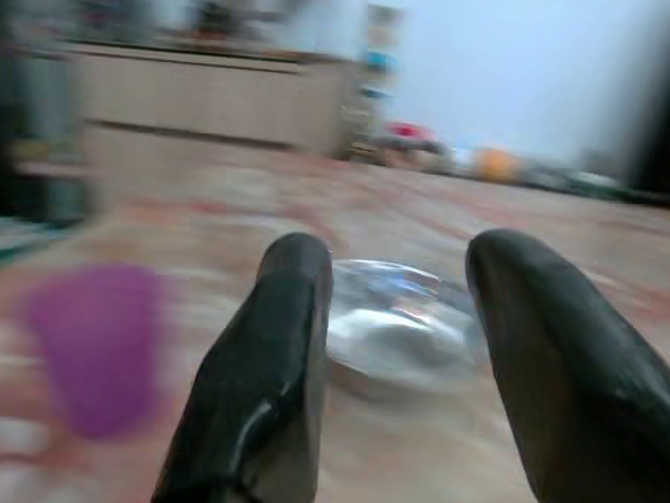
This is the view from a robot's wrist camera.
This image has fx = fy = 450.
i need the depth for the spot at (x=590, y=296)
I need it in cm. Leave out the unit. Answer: 7.1
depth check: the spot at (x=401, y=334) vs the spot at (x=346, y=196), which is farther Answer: spot at (x=346, y=196)
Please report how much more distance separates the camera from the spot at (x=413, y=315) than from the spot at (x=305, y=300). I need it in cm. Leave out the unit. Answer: 30.4
